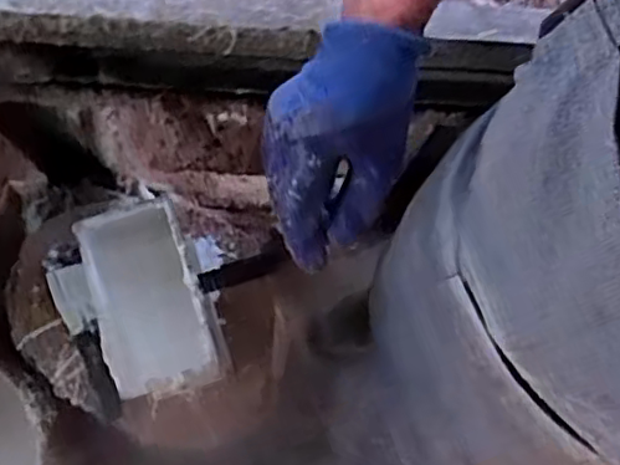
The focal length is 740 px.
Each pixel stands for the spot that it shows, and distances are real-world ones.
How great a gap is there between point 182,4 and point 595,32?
0.347 metres

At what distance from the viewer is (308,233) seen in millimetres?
458

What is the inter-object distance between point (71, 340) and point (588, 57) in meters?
0.757

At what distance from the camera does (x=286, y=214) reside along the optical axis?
45.1 centimetres

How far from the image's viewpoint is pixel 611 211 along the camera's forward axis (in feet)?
0.963

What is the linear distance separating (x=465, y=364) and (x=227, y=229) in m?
0.443

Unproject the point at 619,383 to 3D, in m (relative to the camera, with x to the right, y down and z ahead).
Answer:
(0.160, 0.078, 0.380)

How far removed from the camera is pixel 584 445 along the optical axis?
49.8 centimetres

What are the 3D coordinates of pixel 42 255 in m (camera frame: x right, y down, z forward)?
(-0.338, 0.029, 0.934)

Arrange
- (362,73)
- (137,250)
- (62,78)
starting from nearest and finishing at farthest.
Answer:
(362,73), (62,78), (137,250)

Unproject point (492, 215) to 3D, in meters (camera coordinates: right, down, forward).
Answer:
(0.107, -0.010, 0.430)

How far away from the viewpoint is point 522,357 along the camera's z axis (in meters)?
0.451

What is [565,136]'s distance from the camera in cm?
33.1

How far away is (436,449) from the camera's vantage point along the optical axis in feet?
2.778

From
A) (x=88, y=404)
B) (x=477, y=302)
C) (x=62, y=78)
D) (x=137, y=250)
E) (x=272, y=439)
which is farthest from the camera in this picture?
(x=272, y=439)

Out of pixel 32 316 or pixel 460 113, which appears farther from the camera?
pixel 32 316

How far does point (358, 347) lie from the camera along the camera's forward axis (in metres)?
1.301

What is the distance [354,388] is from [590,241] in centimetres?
109.2

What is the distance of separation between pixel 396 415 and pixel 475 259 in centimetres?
95.2

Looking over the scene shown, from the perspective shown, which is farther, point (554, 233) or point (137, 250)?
point (137, 250)

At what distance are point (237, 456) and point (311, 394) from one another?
0.566 feet

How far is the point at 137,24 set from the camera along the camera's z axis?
0.562 meters

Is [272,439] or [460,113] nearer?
[460,113]
